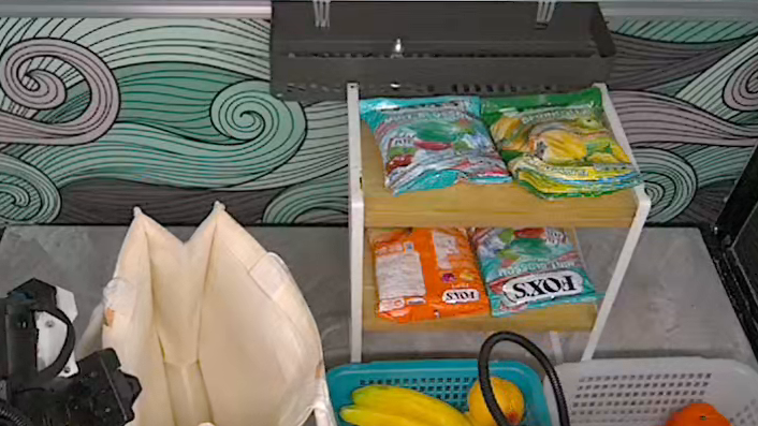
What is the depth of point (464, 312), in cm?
91.5
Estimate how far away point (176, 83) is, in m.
1.086
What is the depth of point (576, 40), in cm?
96.4
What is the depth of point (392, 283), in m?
0.930
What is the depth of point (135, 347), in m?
0.775
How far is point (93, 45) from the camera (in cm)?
103.7
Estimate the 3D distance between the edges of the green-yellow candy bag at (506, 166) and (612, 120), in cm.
13.7
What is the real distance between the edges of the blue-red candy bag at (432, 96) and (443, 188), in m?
0.125
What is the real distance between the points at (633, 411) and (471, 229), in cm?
30.7
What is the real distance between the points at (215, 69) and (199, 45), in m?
0.042
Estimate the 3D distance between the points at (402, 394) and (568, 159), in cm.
34.0
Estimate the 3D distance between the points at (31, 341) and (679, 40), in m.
0.904
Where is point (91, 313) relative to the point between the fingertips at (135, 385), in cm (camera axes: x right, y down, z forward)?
-4.4, -6.9, 0.6
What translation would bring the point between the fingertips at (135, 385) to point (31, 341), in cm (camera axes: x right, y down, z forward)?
-3.5, -5.4, -17.6
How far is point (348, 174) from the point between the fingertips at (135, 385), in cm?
29.6
